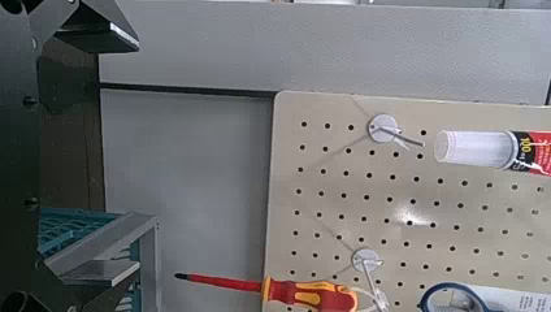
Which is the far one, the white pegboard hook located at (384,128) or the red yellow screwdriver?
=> the white pegboard hook
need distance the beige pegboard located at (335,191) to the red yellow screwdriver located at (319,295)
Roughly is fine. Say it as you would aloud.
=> thirteen centimetres
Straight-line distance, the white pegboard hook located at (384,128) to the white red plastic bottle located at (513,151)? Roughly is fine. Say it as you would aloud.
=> fourteen centimetres
